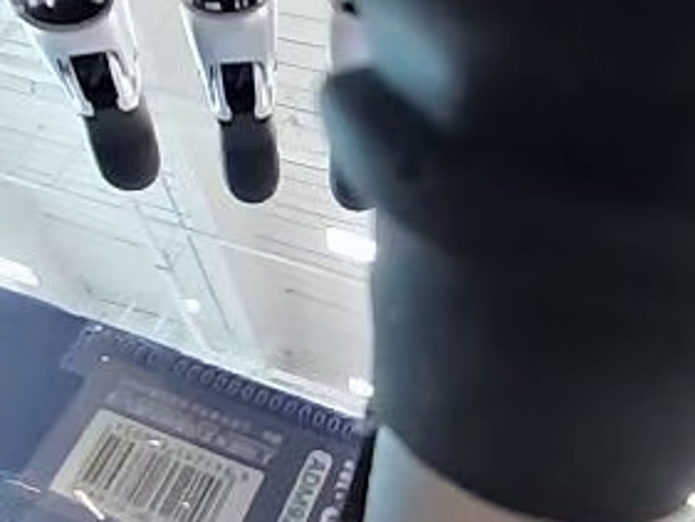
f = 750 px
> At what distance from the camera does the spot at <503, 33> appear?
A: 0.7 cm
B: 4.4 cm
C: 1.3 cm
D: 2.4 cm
B
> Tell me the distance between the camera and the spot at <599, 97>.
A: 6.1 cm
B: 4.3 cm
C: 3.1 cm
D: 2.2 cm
B
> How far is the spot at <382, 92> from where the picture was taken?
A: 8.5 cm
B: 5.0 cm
B
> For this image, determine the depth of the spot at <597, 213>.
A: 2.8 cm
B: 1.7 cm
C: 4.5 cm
C
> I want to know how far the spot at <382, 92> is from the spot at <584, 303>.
1.9 cm
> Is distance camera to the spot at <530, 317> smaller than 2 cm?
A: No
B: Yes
A
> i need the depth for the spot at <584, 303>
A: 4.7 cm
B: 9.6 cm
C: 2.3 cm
A
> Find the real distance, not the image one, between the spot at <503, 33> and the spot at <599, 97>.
0.7 cm
